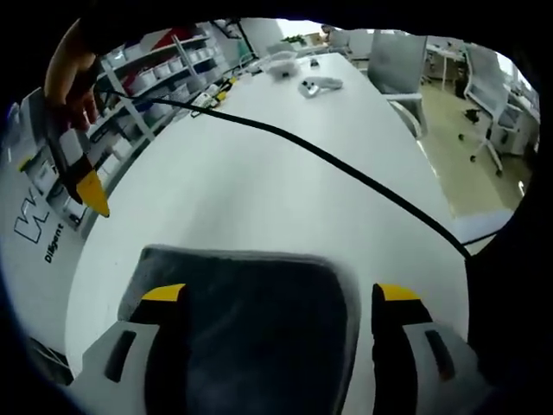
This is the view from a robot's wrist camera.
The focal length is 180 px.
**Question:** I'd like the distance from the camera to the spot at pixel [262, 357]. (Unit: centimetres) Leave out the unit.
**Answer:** 12.1

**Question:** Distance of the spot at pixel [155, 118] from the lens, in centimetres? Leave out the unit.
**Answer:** 206.9

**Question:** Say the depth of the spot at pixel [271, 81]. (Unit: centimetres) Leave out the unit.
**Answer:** 71.8

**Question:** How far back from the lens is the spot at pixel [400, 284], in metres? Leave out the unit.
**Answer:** 0.132

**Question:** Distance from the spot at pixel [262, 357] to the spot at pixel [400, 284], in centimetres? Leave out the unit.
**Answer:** 14.1

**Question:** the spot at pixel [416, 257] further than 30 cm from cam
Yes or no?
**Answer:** no

